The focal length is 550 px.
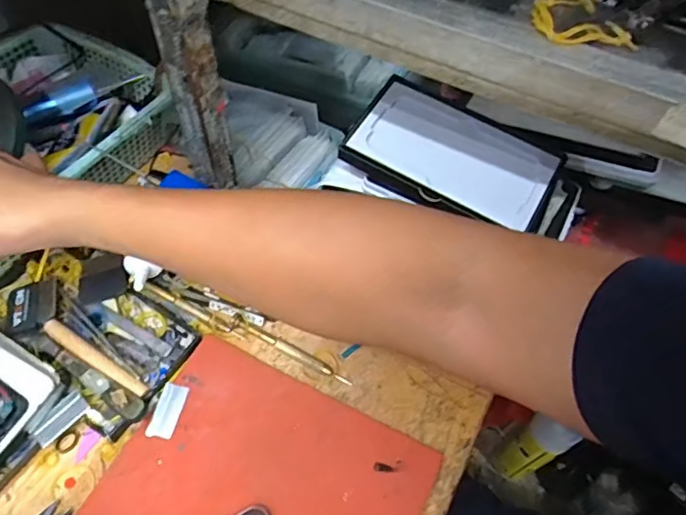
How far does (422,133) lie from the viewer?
48.5 centimetres

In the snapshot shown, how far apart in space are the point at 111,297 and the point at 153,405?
100mm

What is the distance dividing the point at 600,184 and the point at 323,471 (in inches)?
13.62

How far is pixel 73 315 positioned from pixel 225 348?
0.12 meters

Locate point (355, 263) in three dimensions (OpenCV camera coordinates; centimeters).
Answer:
(0.7, 0.3, 31.0)

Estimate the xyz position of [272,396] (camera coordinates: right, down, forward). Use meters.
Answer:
(-0.053, 0.104, 0.416)

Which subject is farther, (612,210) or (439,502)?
(612,210)

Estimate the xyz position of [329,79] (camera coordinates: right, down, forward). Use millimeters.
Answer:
(-19, -250, 758)

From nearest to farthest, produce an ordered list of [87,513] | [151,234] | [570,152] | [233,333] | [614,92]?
[614,92], [151,234], [87,513], [233,333], [570,152]

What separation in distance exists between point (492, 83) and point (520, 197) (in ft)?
0.51

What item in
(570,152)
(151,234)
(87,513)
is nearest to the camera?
(151,234)

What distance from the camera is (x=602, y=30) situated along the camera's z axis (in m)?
0.30

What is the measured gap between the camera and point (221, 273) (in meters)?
0.33

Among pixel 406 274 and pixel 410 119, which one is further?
pixel 410 119

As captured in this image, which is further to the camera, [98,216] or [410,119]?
[410,119]

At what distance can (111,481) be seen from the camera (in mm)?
384

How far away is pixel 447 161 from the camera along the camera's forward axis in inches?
18.44

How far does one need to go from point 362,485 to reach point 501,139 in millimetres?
305

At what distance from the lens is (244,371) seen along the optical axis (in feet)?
1.41

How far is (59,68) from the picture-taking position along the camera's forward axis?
0.54m

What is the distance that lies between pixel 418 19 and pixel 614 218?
1.031 ft

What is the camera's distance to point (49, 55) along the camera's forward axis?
54.6cm

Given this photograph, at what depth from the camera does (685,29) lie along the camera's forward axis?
0.30 m
